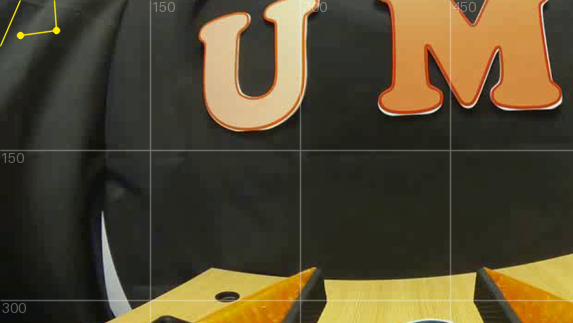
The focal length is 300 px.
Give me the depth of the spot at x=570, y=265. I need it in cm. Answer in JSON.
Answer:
{"value_cm": 35.8}
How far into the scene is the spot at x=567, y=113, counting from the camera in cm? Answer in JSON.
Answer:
{"value_cm": 37.3}
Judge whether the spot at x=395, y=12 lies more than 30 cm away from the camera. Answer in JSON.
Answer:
{"value": true}
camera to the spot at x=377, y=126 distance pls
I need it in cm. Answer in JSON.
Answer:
{"value_cm": 53.0}
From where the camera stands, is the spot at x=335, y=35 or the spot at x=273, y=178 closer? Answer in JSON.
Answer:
{"value": "spot at x=335, y=35"}
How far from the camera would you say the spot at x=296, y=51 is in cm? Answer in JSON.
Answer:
{"value_cm": 57.2}
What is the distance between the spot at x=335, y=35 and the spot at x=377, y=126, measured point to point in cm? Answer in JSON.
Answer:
{"value_cm": 22.4}
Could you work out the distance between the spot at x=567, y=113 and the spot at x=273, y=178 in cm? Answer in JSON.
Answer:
{"value_cm": 64.3}
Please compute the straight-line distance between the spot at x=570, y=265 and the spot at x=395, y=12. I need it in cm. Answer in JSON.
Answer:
{"value_cm": 70.5}
